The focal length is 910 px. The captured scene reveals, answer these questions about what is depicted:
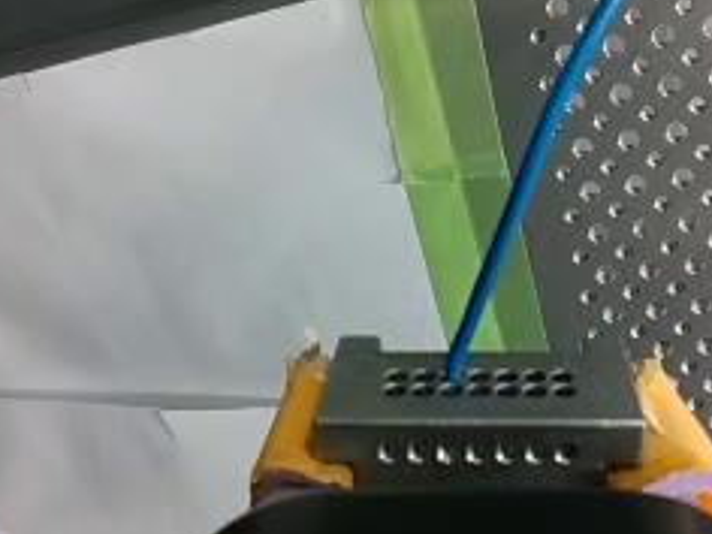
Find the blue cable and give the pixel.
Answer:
[547,137]

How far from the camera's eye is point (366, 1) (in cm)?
39.6

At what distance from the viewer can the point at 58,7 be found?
0.462 m

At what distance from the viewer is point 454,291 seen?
0.434m

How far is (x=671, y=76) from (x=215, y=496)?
0.354 meters

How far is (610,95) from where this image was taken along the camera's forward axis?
37.2 cm

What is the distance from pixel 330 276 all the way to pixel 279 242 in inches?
1.20

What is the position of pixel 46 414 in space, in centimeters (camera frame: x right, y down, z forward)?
(-18.3, 8.8, 57.0)

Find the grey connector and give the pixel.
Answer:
(478, 408)

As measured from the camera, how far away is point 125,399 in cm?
54.5

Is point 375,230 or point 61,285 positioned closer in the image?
point 375,230

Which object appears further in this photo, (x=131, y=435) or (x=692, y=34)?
(x=131, y=435)

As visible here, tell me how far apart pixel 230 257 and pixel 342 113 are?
104 millimetres

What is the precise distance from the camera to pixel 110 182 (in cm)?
48.6

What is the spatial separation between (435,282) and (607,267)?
0.083m

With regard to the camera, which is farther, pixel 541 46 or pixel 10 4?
pixel 10 4

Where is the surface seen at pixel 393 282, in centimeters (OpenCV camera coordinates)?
(1.8, 0.7, 44.4)

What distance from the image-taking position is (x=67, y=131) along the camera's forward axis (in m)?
0.482

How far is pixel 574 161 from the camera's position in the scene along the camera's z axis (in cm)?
38.8
